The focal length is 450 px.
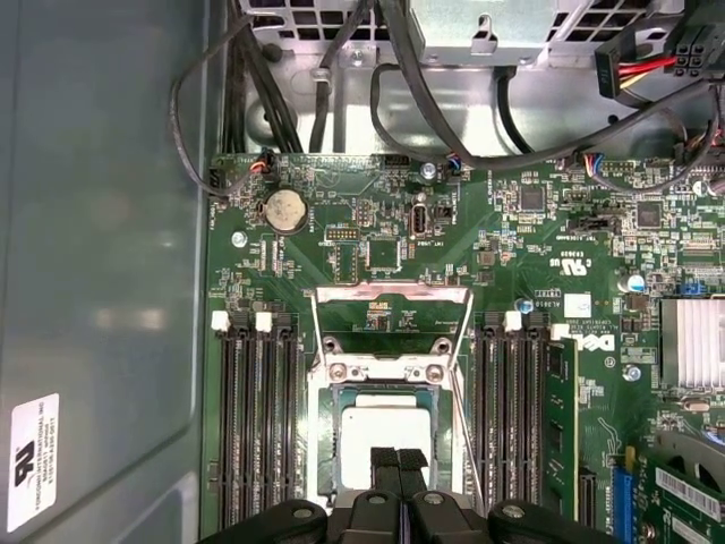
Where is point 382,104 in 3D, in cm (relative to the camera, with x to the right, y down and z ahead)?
(1.1, -9.4, 24.2)

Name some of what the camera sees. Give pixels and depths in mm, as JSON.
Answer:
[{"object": "cover", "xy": [360, 292], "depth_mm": 221}, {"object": "chip", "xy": [386, 436], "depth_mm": 209}, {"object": "coin battery", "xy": [284, 210], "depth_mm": 220}]

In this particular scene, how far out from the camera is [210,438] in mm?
221

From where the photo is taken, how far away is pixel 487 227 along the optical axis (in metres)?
0.223

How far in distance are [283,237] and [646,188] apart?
0.177 metres

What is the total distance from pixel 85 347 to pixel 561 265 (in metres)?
0.204

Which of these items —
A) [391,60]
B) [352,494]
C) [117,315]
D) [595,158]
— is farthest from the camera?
[391,60]

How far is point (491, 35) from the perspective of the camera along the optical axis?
145 mm

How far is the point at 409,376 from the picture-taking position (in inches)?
8.47

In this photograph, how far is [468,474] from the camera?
8.52 inches

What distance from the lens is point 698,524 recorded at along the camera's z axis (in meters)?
0.165

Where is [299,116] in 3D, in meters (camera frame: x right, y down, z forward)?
(-0.035, -0.089, 0.245)

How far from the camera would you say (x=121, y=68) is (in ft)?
0.496

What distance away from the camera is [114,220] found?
0.487 feet

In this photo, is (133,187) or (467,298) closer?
(133,187)

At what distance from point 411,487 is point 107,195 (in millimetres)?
129

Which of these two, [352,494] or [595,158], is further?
[595,158]

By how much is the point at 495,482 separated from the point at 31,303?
0.667 ft
